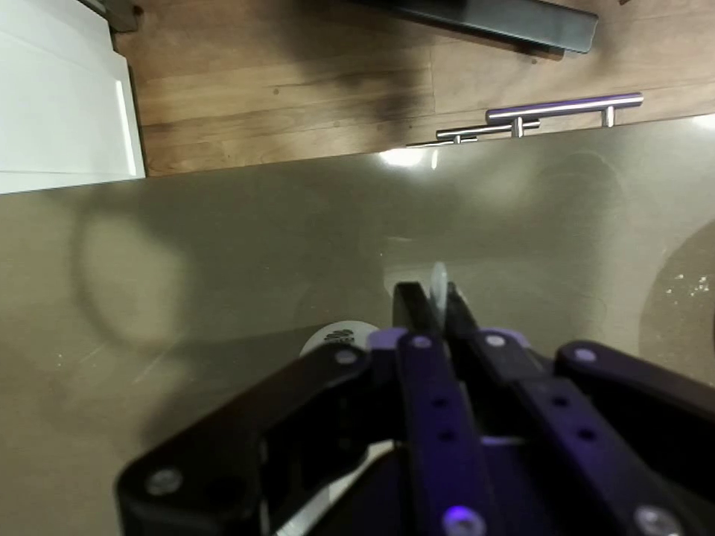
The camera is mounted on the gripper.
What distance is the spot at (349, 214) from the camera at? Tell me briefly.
The spot at (349, 214) lies at roughly 349 mm from the camera.

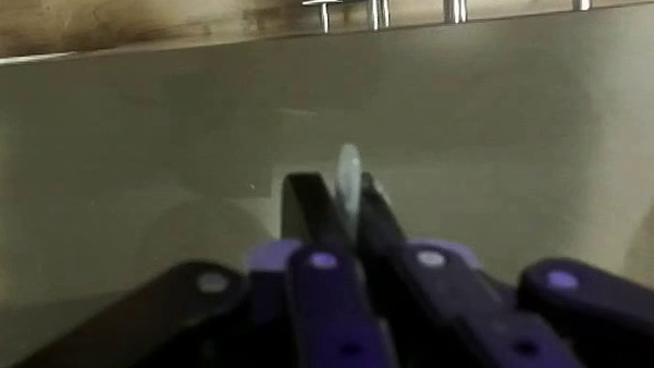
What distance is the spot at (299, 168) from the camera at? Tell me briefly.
The spot at (299, 168) lies at roughly 368 mm from the camera.

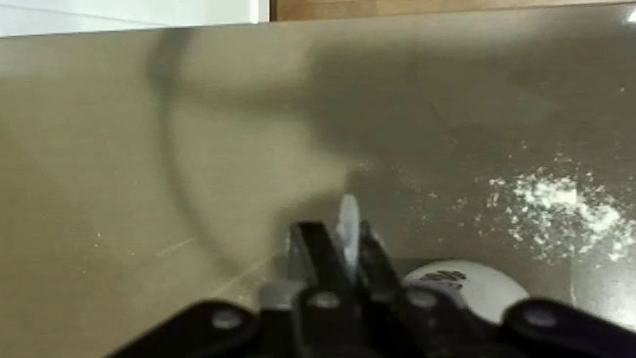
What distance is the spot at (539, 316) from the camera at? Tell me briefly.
The spot at (539, 316) lies at roughly 126 mm from the camera.

